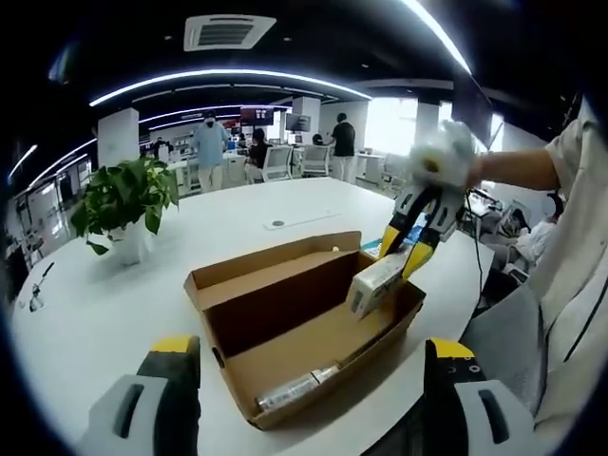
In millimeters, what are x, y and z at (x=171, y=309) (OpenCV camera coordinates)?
(-280, 120, 309)

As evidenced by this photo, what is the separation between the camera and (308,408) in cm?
19.9

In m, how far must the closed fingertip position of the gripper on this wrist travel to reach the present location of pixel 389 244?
0.16

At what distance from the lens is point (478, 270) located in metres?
0.48

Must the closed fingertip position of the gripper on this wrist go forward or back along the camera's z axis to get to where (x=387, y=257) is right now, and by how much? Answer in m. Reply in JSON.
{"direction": "forward", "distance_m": 0.110}

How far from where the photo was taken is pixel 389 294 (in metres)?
0.23

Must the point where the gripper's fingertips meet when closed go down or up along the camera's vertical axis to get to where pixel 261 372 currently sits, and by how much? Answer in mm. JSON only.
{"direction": "down", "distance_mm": 125}

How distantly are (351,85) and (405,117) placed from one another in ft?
5.07

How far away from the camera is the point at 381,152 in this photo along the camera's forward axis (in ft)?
14.74

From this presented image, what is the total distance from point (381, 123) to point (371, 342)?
17.916 feet

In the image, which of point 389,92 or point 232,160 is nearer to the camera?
point 232,160

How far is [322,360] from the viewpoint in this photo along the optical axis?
0.26 m

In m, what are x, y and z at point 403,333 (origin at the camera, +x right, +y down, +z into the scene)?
(0.159, 0.152, 0.307)

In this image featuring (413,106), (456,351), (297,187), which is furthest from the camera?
(413,106)

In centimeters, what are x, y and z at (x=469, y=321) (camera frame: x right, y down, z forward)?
(34.1, 16.0, 31.7)

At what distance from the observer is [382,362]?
0.26m

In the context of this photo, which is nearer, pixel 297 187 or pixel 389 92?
pixel 297 187

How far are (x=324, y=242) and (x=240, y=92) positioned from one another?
20.196ft

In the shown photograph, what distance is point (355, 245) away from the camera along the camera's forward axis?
0.38 m

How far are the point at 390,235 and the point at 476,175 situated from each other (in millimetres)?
156

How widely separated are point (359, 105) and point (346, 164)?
2740mm

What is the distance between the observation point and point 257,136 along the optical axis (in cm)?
243.5

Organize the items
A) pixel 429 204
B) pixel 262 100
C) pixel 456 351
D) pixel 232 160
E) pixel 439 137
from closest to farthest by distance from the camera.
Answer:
1. pixel 456 351
2. pixel 439 137
3. pixel 429 204
4. pixel 232 160
5. pixel 262 100

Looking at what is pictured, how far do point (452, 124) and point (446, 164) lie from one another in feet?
0.19

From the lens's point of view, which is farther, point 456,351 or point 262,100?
point 262,100

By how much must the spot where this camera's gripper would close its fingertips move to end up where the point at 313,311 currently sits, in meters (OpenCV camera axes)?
(0.003, 0.061, 0.221)

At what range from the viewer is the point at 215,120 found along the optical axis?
2026 millimetres
